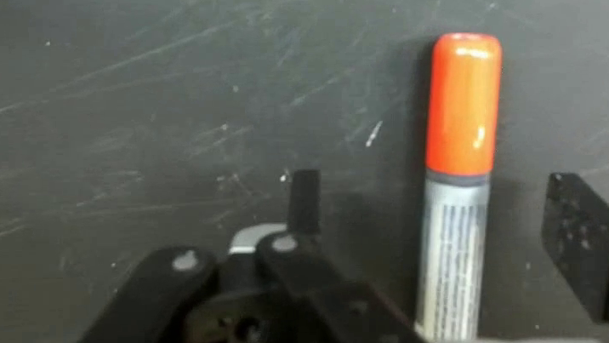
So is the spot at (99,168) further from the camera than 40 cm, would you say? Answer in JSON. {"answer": false}
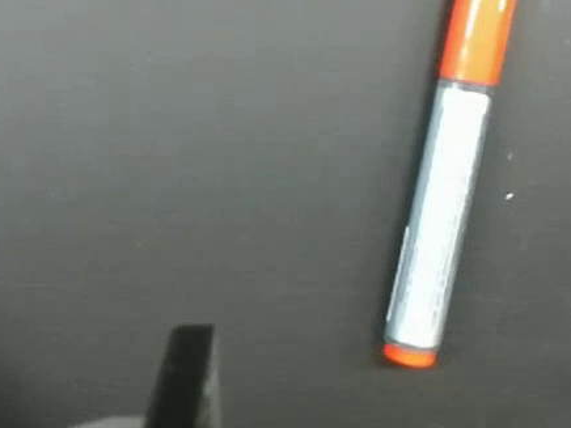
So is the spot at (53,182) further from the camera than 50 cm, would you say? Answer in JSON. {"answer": false}
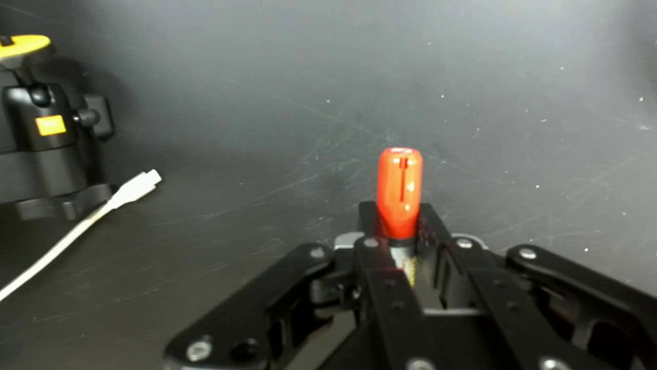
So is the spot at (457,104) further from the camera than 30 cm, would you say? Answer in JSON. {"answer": false}
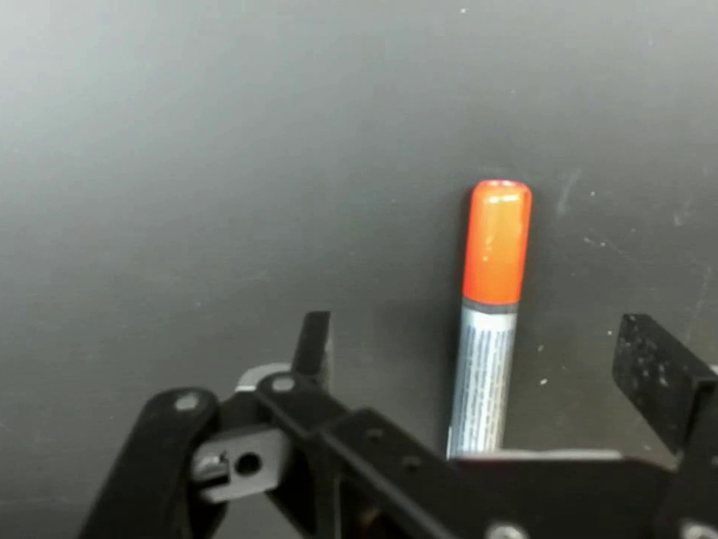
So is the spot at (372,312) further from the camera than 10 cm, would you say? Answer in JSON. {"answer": true}
